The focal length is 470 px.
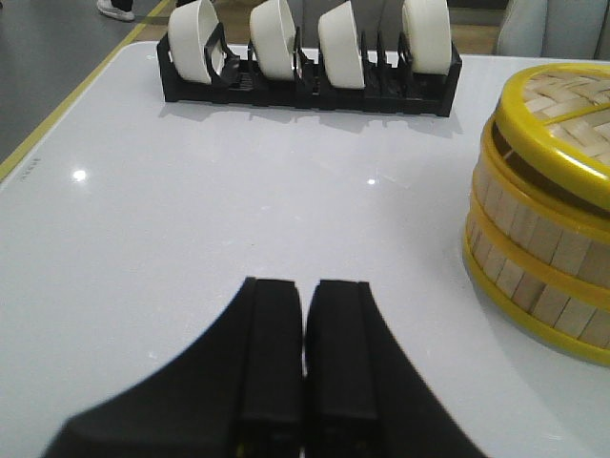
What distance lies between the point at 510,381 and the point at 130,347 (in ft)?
0.947

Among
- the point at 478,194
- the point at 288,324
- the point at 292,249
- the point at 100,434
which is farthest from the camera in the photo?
the point at 292,249

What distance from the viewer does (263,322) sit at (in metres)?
0.095

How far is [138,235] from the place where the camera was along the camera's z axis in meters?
0.458

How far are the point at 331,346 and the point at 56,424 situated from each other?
308mm

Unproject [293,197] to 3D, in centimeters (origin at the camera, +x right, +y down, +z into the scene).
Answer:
(-1.4, -1.1, 51.2)

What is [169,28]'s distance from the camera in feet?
2.063

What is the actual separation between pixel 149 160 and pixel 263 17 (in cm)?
24.7

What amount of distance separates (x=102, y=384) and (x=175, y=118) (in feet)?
1.261

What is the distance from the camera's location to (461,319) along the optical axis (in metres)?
0.393

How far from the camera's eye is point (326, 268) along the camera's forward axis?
0.432 metres

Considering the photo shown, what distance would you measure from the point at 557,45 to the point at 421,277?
2.497 ft

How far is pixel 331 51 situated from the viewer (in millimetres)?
613

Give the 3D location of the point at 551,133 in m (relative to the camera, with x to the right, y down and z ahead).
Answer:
(0.174, -0.053, 0.333)

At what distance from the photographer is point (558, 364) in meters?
0.362

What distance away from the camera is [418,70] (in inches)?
25.32

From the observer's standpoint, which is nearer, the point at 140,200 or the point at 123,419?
the point at 123,419

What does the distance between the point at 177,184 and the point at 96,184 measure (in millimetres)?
87

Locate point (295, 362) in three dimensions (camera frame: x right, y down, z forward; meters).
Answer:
(-0.002, 0.028, 0.084)

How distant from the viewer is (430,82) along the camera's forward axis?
0.659 meters

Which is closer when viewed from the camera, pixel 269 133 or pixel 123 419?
pixel 123 419

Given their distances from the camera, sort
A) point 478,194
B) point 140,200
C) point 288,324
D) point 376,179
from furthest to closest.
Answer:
point 376,179 > point 140,200 > point 478,194 > point 288,324

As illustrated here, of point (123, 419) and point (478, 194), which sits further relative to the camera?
point (478, 194)
